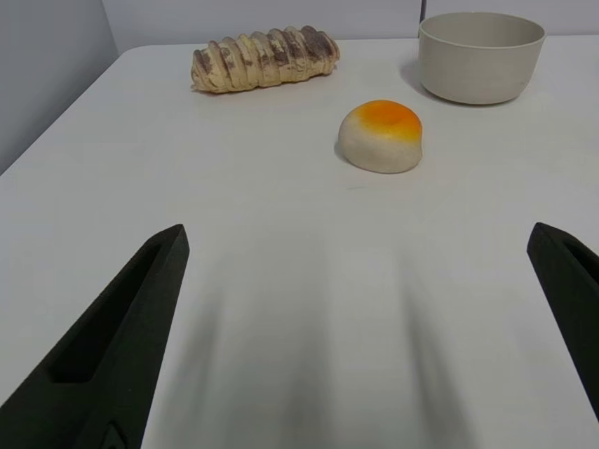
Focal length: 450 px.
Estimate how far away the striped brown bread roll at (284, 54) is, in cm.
46.5
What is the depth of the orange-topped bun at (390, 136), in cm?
33.1
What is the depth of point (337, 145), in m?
0.377
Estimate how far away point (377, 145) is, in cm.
32.3
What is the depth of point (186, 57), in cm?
55.5
